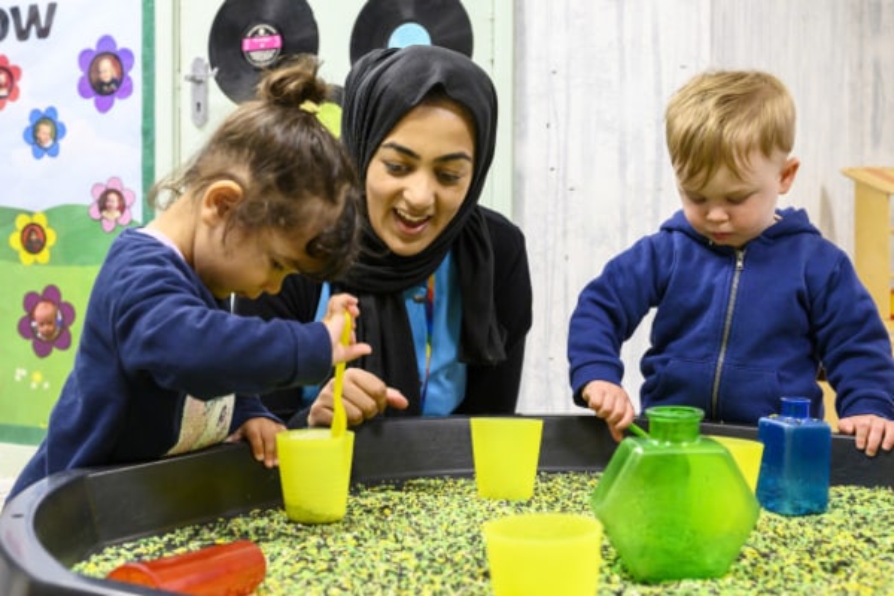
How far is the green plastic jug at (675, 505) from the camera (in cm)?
71.9
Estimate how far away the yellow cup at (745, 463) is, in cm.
93.1
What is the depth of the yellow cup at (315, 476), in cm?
88.9
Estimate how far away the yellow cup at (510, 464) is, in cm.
99.0
